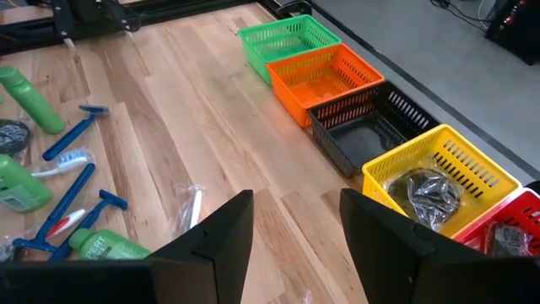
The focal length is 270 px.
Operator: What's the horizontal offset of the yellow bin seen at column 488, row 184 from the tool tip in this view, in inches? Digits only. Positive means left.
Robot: -10.0
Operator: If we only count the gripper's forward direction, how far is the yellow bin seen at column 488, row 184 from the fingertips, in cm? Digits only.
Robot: 20.5
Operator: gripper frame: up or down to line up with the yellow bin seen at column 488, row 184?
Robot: down
